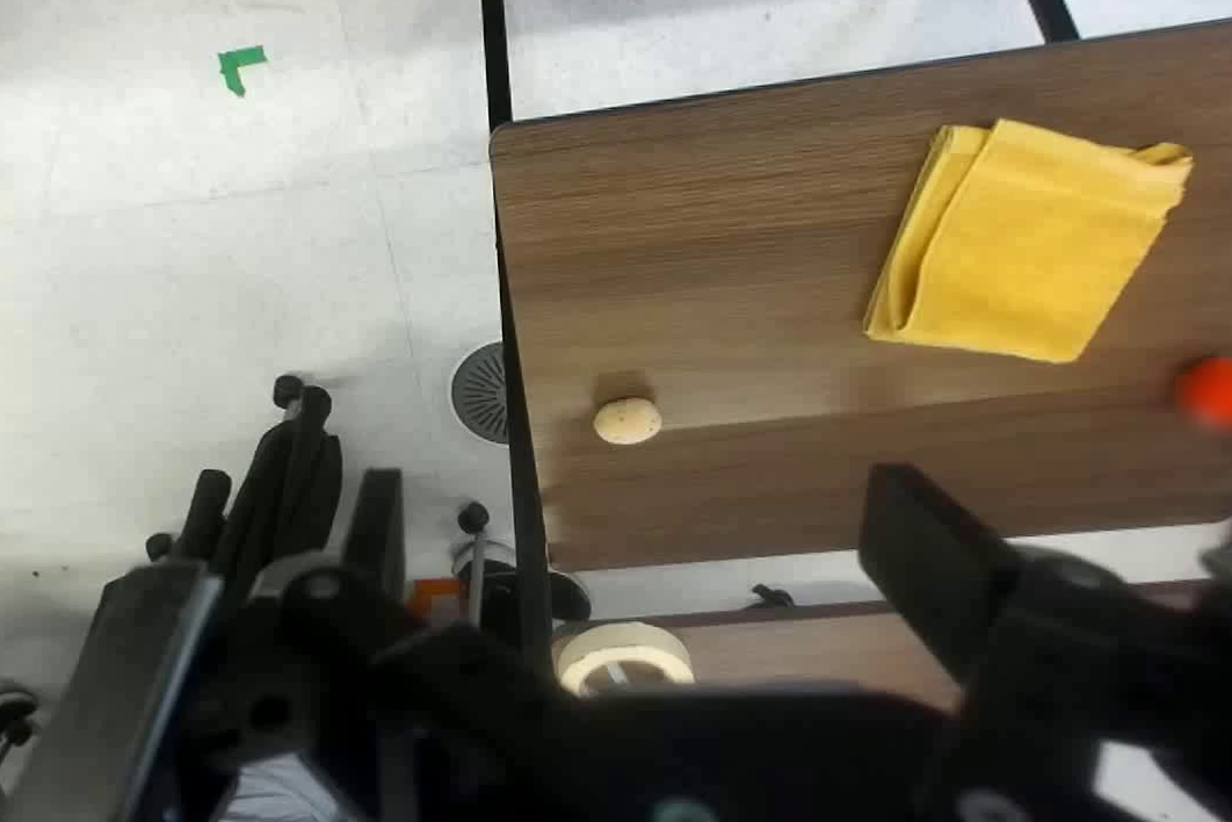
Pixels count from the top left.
Measure the width of the towel at (1029, 247) from the image. Reply in plain English.
Answer: roughly 18.8 centimeters
In this picture, how far from the camera is the towel at (1029, 247)? Reply in plain English.
Answer: Approximately 65.0 centimeters.
How far is the ball at (628, 422) from where the picture was taken? Reply in plain English.
Answer: About 75.4 centimeters from the camera.
